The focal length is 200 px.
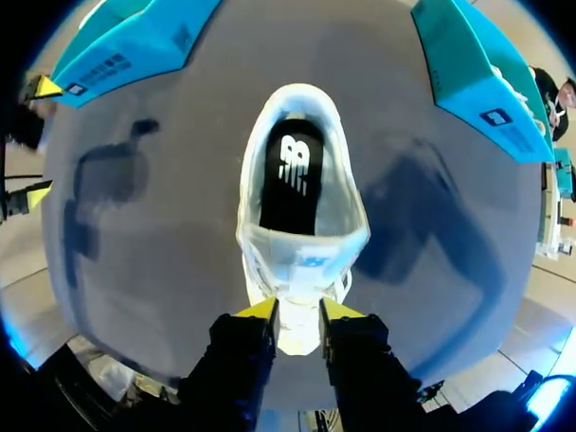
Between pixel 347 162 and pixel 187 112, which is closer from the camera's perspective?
pixel 347 162

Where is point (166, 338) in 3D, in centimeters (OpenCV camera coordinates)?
(-22.5, 21.6, 26.0)

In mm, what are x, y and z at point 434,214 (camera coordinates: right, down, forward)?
(220, -5, 243)

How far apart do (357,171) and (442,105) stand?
21.1cm

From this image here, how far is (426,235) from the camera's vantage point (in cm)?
24.6

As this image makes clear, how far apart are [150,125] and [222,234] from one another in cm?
20.5

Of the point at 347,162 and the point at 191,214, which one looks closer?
the point at 347,162

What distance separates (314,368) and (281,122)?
357mm

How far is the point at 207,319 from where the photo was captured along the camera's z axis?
0.836ft

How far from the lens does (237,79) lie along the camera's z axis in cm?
22.2

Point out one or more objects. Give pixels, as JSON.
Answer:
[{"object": "black insole", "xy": [292, 171]}, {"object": "tongue", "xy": [304, 271]}]

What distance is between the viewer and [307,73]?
0.731 feet

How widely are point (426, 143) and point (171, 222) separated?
1.265 ft

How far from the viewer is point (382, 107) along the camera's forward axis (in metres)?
0.228

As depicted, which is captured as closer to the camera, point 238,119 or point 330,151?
point 330,151

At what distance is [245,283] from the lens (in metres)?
0.249

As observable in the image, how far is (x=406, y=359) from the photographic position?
0.887 ft

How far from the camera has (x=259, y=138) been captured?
151mm
